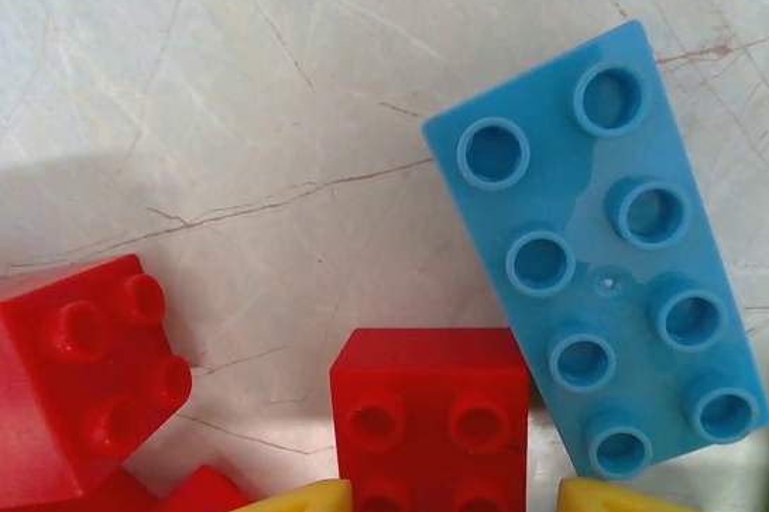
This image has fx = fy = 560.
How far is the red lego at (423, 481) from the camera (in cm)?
9.1
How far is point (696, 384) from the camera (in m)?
0.08
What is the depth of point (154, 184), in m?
0.10
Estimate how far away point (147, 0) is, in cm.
9.0
